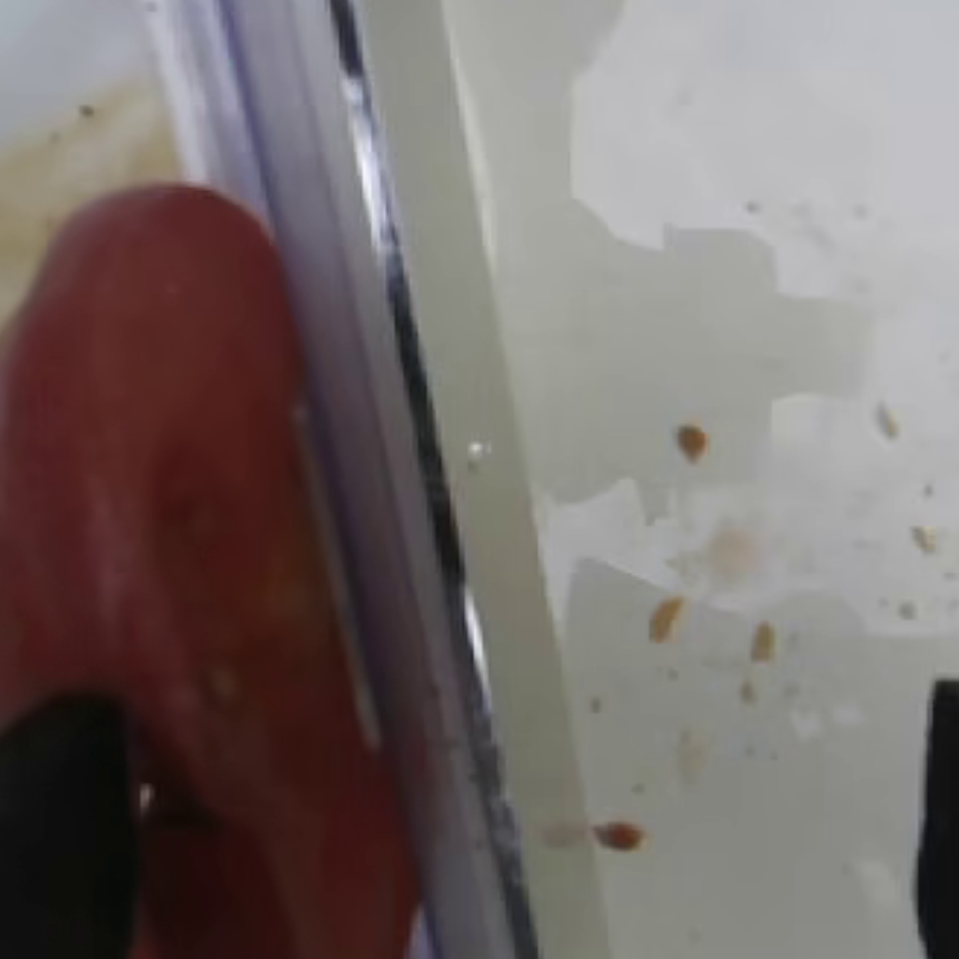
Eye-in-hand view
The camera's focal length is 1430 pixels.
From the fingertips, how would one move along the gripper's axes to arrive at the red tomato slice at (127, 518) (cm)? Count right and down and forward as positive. (-3.2, -2.4, 0.4)
